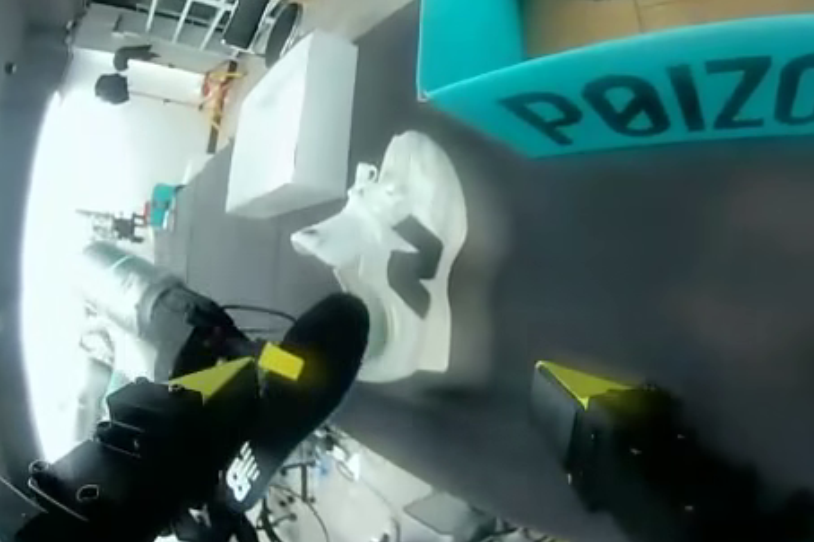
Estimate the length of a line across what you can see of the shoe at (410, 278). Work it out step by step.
Physical size ≈ 23.8 cm
Opposite edges: (357, 171), (449, 357)
Size in pixels = sqrt((449 - 357)^2 + (357 - 171)^2) = 208 px
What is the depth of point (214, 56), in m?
4.316
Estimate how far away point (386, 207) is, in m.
0.398
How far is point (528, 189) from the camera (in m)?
0.362
